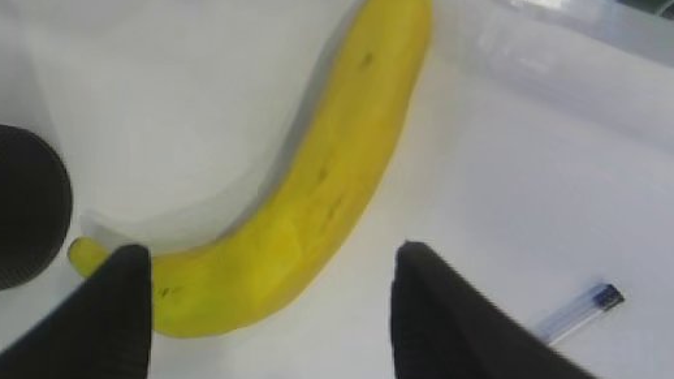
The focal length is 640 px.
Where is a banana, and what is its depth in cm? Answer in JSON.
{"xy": [342, 168], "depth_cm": 24.1}
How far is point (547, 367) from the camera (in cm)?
7.8
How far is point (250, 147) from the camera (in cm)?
28.9
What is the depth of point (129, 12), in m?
0.311
